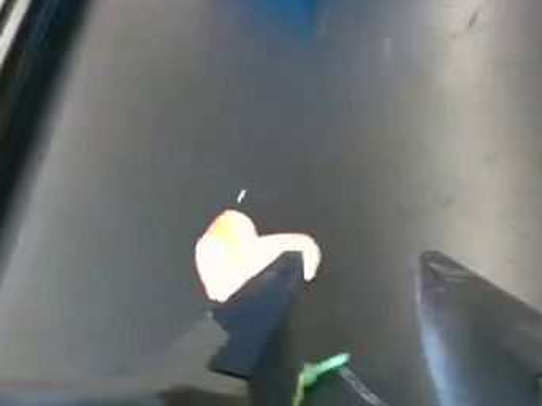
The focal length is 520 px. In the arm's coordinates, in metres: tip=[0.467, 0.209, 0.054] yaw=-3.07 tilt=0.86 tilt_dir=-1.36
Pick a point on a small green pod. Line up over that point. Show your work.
Small green pod: pixel (317, 371)
Spot straight below the gripper: (384, 336)
Offset right in the image ≈ -0.021 m
Offset up in the image ≈ -0.010 m
Image right, in the arm's axes = (cos(yaw), sin(yaw)) = (cos(-3.07), sin(-3.07)) = (-0.997, -0.072)
Image up, in the arm's axes = (-sin(yaw), cos(yaw)) = (0.072, -0.997)
Move = offset right * image right + offset up * image up = -0.021 * (-0.997, -0.072) + (-0.010) * (0.072, -0.997) = (0.020, 0.011) m
New position = tip + move = (0.467, 0.209) + (0.020, 0.011) = (0.487, 0.220) m
Length of the move = sqrt(0.020^2 + 0.011^2) = 0.023 m
Lined up already (within 0.02 m)? 0.023 >= 0.02, so no
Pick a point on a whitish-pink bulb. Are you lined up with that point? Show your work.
Whitish-pink bulb: pixel (251, 251)
Spot straight below the gripper: (384, 336)
Offset right in the image ≈ -0.041 m
Offset up in the image ≈ 0.027 m
Image right, in the arm's axes = (cos(yaw), sin(yaw)) = (cos(-3.07), sin(-3.07)) = (-0.997, -0.072)
Image up, in the arm's axes = (-sin(yaw), cos(yaw)) = (0.072, -0.997)
Move = offset right * image right + offset up * image up = -0.041 * (-0.997, -0.072) + 0.027 * (0.072, -0.997) = (0.043, -0.024) m
New position = tip + move = (0.467, 0.209) + (0.043, -0.024) = (0.510, 0.185) m
Length of the move = sqrt(0.043^2 + (-0.024)^2) = 0.049 m
Lined up (within 0.02 m)? 0.049 >= 0.02, so no
